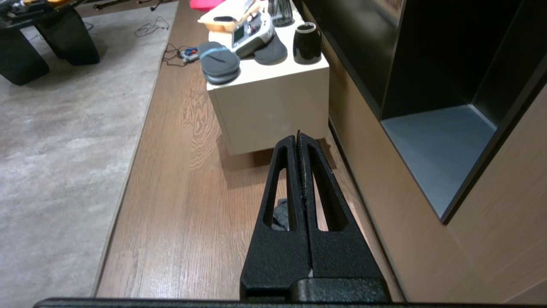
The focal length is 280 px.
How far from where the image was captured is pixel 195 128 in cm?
132.1

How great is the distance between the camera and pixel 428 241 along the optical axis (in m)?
0.535

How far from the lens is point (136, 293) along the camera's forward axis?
83.7 cm

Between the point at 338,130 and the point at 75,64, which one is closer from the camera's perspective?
the point at 338,130

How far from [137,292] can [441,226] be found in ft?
2.791

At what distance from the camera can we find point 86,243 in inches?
37.47

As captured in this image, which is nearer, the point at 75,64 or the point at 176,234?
the point at 176,234

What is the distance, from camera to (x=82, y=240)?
37.89 inches

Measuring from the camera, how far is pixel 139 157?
1228 mm

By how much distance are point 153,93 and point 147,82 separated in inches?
5.44

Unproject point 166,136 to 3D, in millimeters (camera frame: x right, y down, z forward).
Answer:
(-503, -67, 1310)

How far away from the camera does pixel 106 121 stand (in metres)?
1.442

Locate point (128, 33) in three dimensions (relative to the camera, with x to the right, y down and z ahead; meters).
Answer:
(-1.166, -0.948, 2.235)

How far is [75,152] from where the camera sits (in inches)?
51.24

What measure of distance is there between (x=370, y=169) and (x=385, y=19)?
1.299 ft

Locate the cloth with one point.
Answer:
(280,215)

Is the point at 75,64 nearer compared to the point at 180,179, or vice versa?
the point at 180,179

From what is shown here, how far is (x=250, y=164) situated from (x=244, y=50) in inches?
17.40
